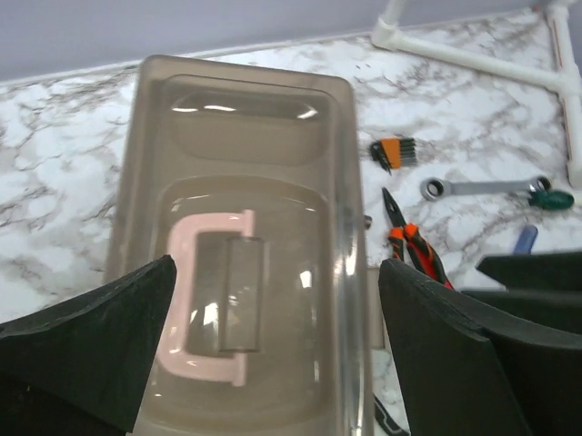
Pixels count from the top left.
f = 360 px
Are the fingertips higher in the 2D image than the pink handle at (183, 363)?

yes

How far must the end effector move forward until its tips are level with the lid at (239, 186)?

11.9 centimetres

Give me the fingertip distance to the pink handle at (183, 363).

12.7 centimetres

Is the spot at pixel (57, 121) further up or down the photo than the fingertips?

up

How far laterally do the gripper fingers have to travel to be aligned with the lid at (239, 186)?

left: 3.6 centimetres

